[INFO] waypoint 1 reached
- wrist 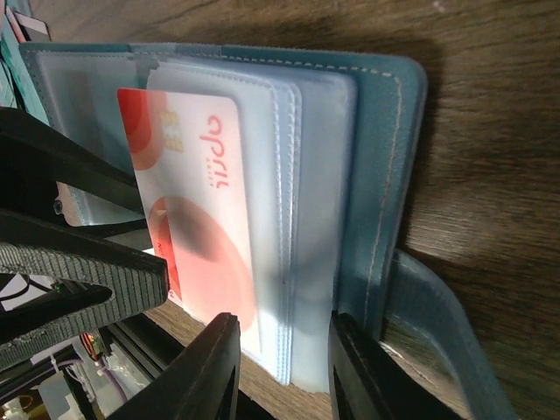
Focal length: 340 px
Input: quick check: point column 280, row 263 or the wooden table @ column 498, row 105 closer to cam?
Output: Closer: the wooden table @ column 498, row 105
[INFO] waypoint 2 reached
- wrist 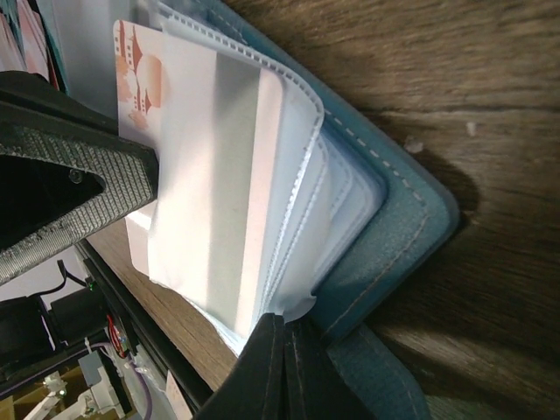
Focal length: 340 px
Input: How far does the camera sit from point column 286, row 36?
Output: Roughly 6.8 centimeters from the viewpoint.
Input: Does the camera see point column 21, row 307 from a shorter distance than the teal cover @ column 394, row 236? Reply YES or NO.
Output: NO.
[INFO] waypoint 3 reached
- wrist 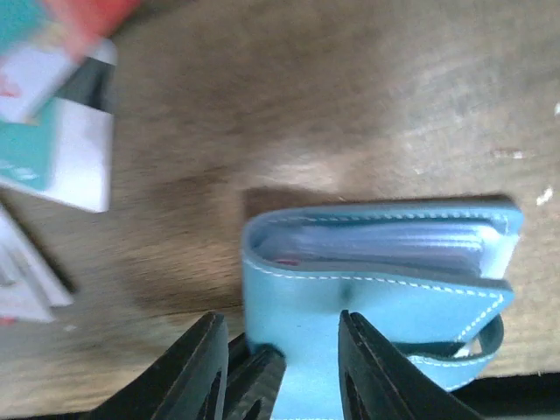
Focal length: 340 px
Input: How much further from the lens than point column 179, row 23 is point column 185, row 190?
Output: by 2.9 centimeters
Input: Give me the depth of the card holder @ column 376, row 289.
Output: I'd say 9.5 centimeters.
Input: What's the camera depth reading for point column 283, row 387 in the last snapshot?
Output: Close to 14.3 centimeters.
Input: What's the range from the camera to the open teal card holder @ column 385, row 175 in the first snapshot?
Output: It's 6.9 centimeters away.
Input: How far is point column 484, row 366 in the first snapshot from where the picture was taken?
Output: 7.3 centimeters.
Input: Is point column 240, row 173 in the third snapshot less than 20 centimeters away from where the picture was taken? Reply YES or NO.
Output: YES.
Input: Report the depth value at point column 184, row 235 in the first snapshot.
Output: It's roughly 11.3 centimeters from the lens.
